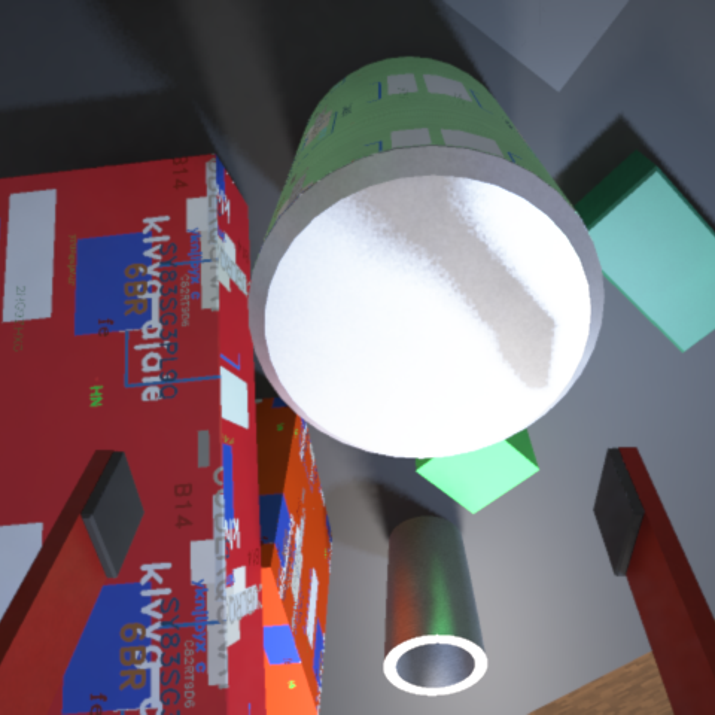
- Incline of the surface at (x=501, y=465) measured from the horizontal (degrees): 0
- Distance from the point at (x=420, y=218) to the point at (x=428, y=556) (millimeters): 213
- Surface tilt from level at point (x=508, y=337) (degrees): 0
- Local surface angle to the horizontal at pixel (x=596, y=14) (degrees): 0
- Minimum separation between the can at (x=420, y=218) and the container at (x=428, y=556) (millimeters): 132
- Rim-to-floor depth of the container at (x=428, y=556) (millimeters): 62
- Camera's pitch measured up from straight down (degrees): 33
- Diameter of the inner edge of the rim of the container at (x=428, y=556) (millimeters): 34
